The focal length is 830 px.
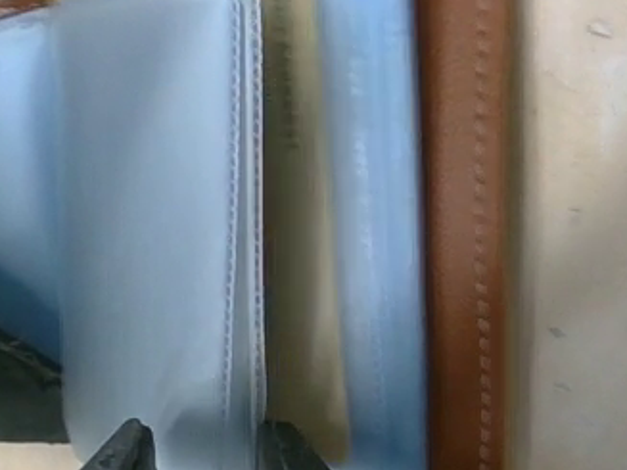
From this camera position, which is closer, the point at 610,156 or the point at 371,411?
the point at 610,156

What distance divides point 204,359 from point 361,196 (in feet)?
0.132

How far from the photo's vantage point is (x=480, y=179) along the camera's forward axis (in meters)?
0.132

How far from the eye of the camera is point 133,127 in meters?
0.151

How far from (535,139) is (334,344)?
0.163ft

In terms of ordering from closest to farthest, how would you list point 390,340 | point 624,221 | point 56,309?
point 624,221, point 390,340, point 56,309

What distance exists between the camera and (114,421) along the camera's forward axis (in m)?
0.164

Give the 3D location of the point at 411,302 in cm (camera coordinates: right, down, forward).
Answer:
(1.6, 1.1, 13.9)

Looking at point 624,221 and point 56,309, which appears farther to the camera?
point 56,309

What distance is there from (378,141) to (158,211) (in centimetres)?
4.2

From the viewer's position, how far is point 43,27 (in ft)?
0.541

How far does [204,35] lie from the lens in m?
0.140

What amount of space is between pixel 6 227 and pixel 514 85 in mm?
108

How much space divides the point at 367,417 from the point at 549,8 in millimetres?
72

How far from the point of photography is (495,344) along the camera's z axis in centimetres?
13.3

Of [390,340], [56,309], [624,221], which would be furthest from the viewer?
[56,309]

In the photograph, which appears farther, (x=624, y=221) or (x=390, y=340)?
(x=390, y=340)

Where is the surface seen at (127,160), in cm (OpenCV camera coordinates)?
(-3.5, -1.4, 15.3)

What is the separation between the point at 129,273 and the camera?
0.157 meters

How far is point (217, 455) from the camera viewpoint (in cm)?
14.8

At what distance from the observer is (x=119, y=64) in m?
0.150

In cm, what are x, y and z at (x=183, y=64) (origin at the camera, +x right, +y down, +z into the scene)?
(-2.3, -2.9, 14.3)
